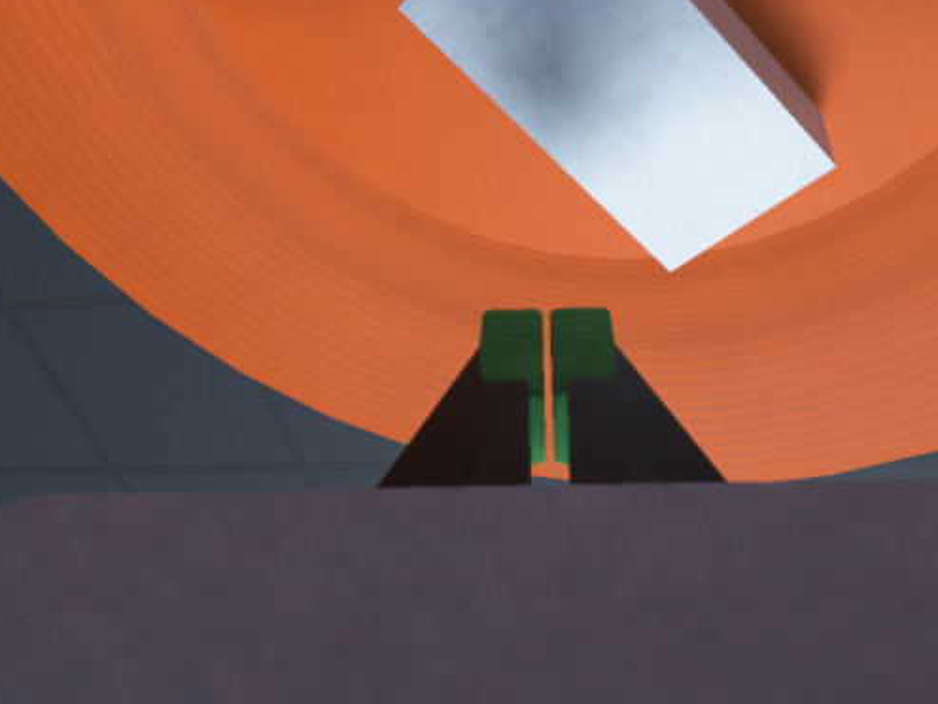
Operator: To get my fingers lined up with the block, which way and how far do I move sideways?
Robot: 11 millimetres to the right
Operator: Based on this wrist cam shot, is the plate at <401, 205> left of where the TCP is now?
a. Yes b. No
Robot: a.
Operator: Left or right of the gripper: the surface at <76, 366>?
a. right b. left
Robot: b.
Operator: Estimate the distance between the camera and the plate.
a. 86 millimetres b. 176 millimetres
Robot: b.
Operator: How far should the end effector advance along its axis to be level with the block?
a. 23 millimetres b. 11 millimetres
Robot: a.
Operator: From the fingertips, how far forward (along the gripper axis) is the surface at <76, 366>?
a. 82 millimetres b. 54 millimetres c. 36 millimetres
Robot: a.
